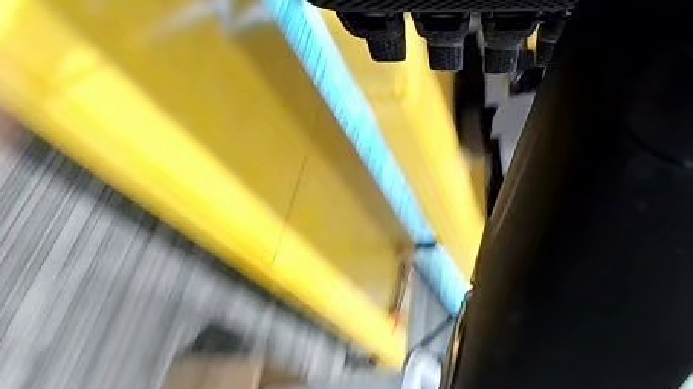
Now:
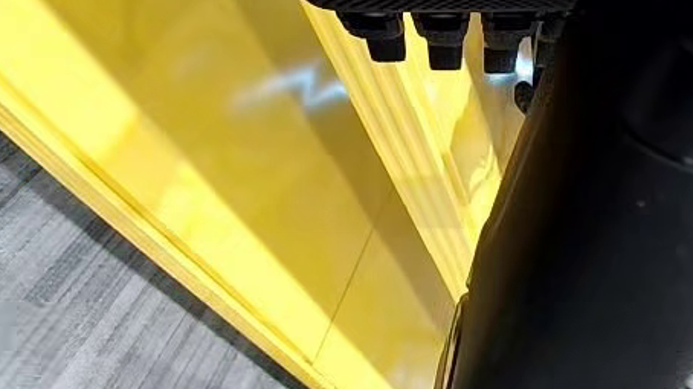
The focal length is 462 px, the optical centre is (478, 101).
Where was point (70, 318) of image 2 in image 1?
[26, 238]
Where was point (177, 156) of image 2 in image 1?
[118, 74]
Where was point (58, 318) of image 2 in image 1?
[14, 238]
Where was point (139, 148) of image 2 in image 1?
[80, 66]
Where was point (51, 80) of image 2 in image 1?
out of view
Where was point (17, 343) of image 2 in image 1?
out of view
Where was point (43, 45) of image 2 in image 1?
out of view
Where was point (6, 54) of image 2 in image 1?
out of view
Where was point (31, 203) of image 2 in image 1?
out of view
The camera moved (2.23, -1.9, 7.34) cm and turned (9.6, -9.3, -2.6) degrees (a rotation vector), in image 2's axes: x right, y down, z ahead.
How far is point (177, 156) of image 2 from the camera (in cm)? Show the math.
Same point in image 1: (118, 74)
Lens distortion: small
With the camera's turn undone = (118, 74) rotated by (-9.6, 9.3, 2.6) degrees = (225, 137)
Disparity in x = 225 - 177 = 48 px
Pixels from centre = 225 - 478 = -253 px
Depth = (focal length * move right - pixels from centre * move ahead) / disparity = (462 * 2.23 - (-253) * 7.34) / 48 = (1030.26 - (-1857.02)) / 48 = 2887.28 / 48 = 60.2 cm
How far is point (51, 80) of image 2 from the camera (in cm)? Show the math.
Same point in image 1: out of view, so can't triangulate
Estimated depth: about 47.9 cm
